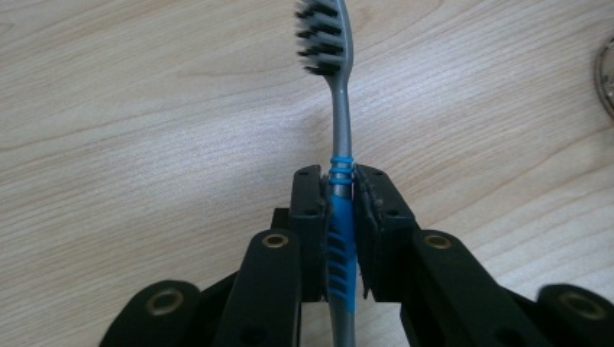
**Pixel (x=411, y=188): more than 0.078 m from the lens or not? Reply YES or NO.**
YES.

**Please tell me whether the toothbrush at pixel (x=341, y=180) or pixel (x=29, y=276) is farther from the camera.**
Pixel (x=29, y=276).

